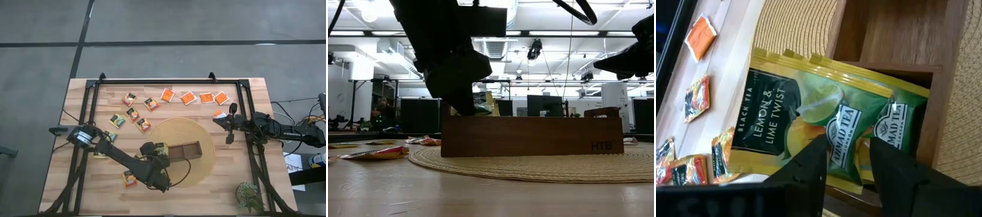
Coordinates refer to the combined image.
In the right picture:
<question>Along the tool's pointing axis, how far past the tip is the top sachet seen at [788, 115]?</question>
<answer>0.8 cm.</answer>
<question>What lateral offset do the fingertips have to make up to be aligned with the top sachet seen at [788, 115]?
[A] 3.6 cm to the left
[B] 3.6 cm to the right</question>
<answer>A</answer>
